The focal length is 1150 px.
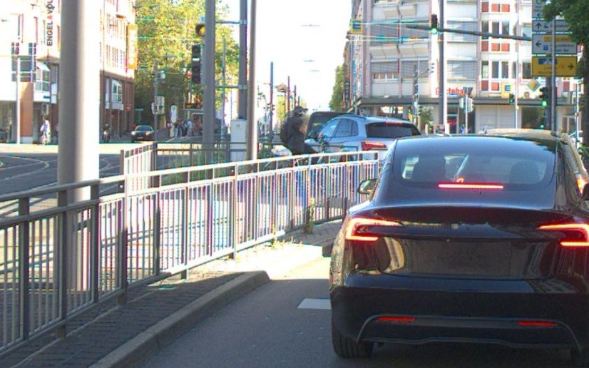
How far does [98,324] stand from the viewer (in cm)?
817

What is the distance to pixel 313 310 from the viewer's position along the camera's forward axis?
9.53 m

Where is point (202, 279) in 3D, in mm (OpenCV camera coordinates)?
(-816, 812, 10486)

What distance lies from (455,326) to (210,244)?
460cm

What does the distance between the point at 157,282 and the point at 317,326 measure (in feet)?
6.00

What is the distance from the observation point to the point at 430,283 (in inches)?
270

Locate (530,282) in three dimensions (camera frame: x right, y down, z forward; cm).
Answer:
(142, 56, 686)

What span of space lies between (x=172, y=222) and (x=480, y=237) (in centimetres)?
383

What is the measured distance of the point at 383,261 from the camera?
6871 millimetres

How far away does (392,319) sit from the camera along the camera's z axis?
6905 millimetres

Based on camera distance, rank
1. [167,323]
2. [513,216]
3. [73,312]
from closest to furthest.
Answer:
[513,216] < [73,312] < [167,323]

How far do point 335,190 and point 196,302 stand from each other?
6192mm

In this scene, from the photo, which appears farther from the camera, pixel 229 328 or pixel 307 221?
pixel 307 221

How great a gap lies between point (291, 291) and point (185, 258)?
39.1 inches

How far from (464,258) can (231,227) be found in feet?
16.6

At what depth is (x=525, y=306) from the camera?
6750mm

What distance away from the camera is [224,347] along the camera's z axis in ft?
26.5

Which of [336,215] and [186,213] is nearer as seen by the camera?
[186,213]

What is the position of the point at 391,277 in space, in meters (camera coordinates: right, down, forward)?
(0.59, 0.54, 7.01)

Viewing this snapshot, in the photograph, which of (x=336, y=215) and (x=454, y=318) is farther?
(x=336, y=215)

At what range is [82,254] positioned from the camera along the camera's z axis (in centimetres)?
791

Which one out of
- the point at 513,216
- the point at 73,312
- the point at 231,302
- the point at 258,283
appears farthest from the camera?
the point at 258,283

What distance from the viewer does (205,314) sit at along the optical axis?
8.96 m
